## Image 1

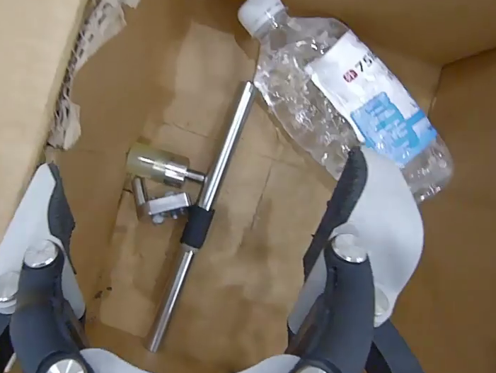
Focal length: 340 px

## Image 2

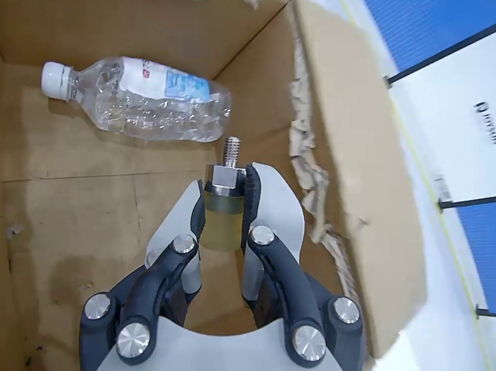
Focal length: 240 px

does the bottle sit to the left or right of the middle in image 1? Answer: right
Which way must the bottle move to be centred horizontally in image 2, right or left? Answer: right
